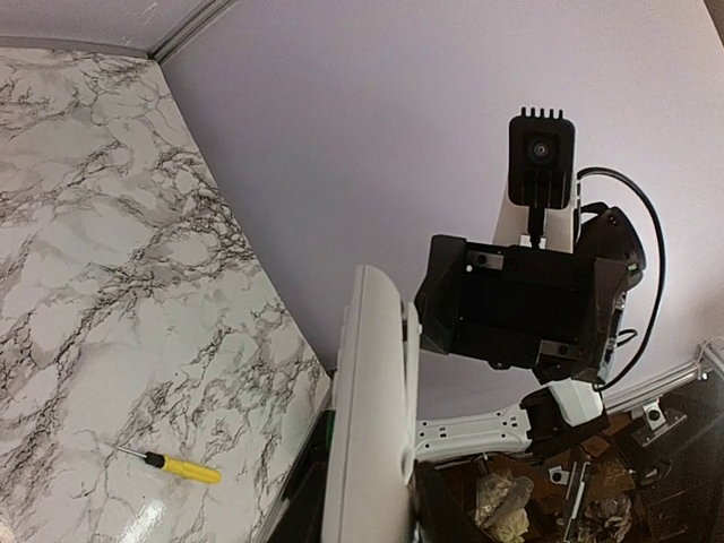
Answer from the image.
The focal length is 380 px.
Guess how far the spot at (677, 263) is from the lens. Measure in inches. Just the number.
21.1
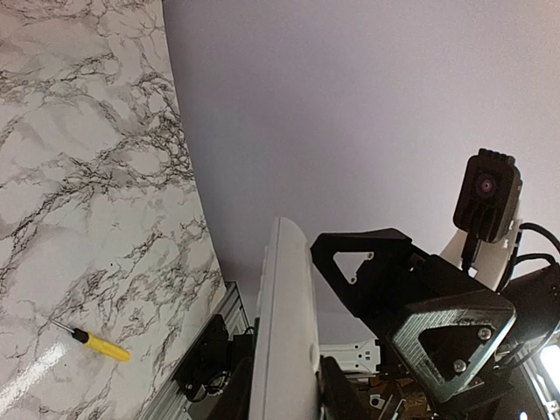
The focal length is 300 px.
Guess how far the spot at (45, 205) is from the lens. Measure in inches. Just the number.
10.3
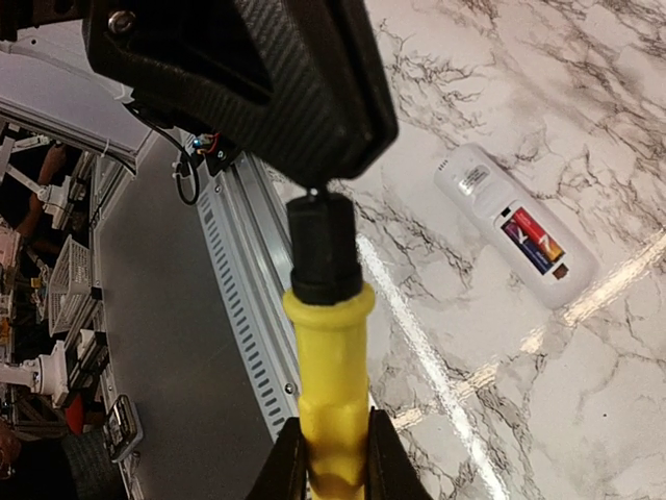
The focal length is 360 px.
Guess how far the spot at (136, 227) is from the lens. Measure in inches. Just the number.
24.1
